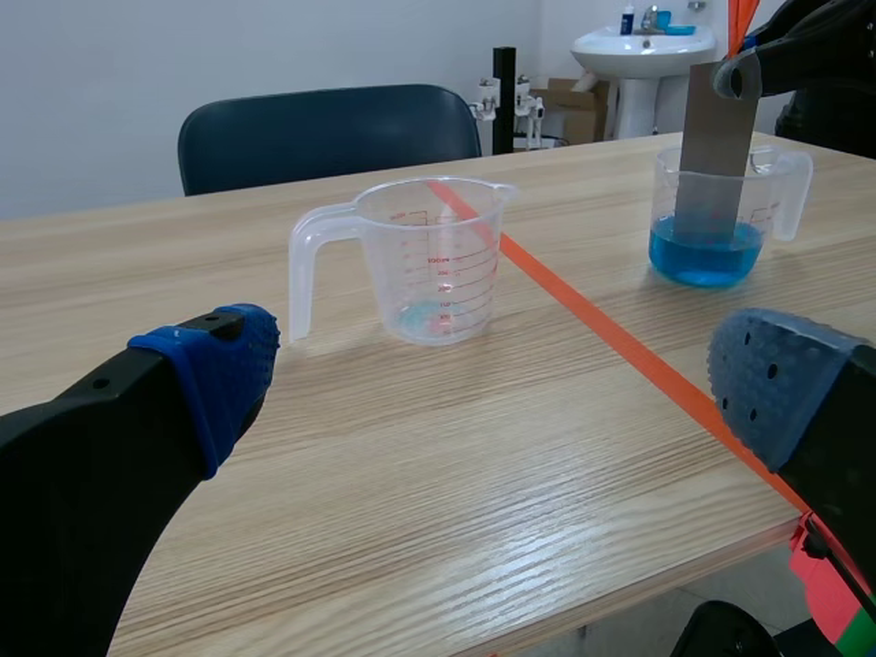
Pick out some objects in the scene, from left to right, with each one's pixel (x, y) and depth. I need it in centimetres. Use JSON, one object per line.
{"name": "dark blue chair", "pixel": [277, 138], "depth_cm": 75.4}
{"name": "clear plastic measuring cup", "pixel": [431, 245], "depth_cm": 29.4}
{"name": "cardboard box", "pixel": [583, 114], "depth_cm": 249.6}
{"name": "white pedestal sink", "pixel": [638, 63], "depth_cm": 216.7}
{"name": "orange tape strip", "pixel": [690, 398], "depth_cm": 29.2}
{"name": "clear plastic measuring cup", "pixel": [708, 230], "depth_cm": 37.2}

